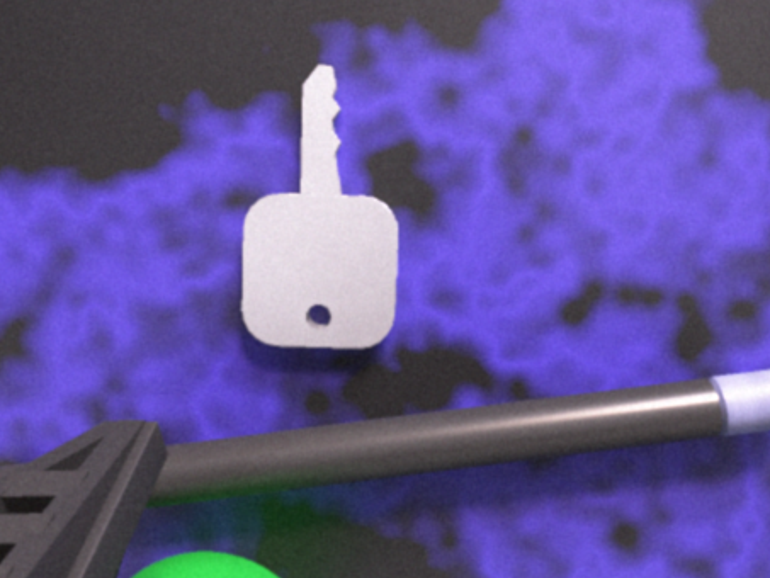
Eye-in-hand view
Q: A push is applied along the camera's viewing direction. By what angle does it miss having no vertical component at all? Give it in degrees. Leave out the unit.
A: 82
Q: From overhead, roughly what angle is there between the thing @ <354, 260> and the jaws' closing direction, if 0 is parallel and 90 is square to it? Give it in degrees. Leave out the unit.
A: 86
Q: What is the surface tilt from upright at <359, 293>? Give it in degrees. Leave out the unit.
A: 90
